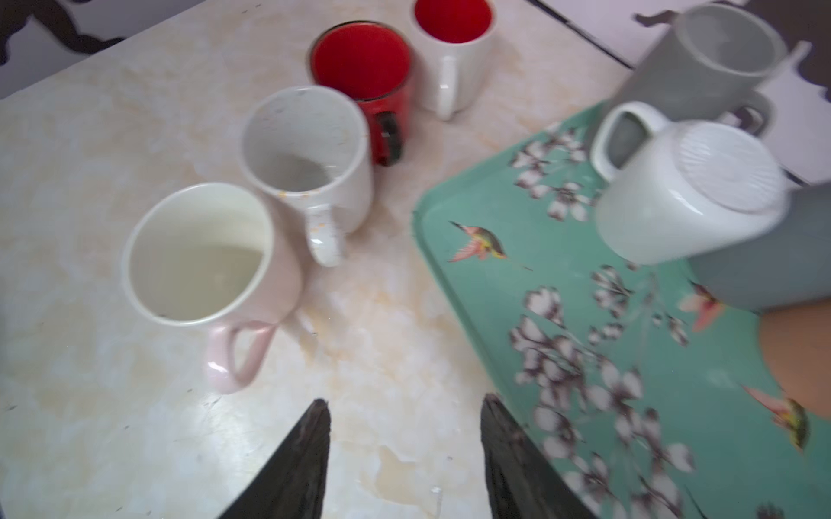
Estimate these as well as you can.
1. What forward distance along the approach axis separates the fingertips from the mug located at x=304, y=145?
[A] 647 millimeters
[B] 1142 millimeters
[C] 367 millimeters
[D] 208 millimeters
D
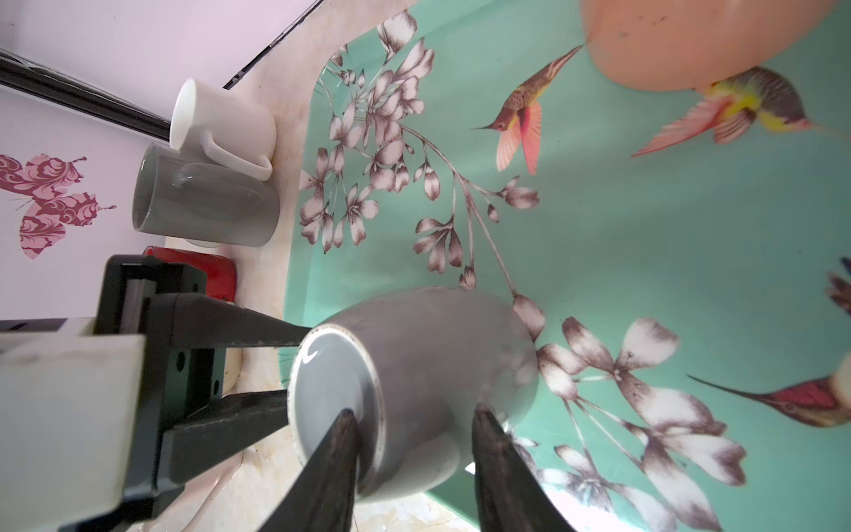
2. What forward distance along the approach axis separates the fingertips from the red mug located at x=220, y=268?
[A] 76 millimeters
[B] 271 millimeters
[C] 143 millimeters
B
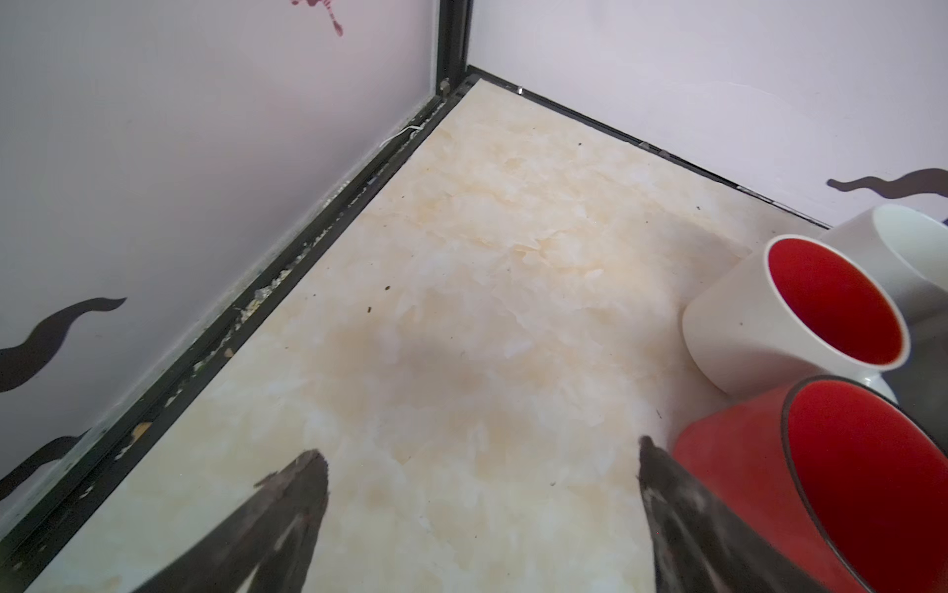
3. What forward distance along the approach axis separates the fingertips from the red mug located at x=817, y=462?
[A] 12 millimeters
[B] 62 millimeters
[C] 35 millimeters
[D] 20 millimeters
B
